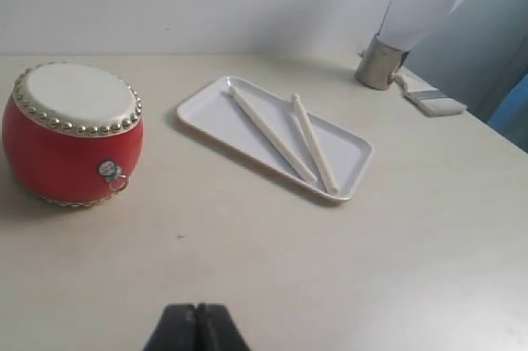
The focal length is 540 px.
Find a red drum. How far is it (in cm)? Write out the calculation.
Position in the image: (74, 131)
Endpoints: (2, 123), (141, 146)
Apparent span = √((141 − 2)² + (146 − 123)²) = 141 px
Real span ≈ 12.9 cm
Distance from the camera = focal length × real span / apparent span = 540 × 12.9 / 141 = 49.4 cm
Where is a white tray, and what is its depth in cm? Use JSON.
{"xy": [207, 119], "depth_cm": 73.4}
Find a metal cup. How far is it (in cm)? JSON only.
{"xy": [380, 61], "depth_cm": 91.7}
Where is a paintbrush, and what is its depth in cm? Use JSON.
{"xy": [427, 96], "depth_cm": 96.4}
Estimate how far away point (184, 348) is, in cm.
9.4
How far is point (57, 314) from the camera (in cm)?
43.6
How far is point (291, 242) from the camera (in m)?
0.580
